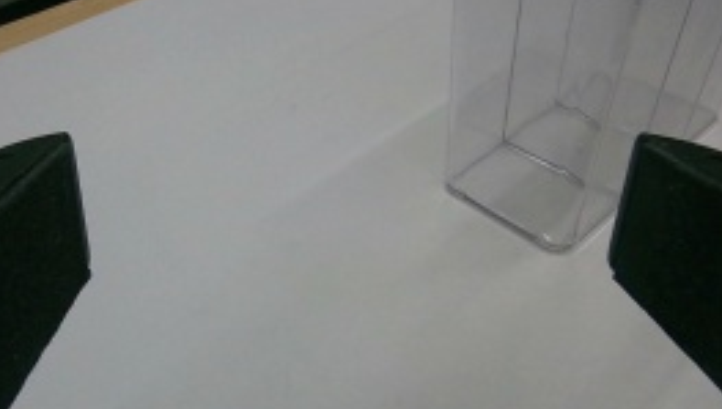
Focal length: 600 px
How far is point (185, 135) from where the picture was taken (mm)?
304 mm

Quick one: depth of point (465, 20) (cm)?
20.4 cm

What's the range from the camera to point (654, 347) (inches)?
7.9 in

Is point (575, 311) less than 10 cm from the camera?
no

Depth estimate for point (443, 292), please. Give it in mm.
221 mm

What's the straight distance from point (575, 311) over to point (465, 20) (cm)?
10.6 cm

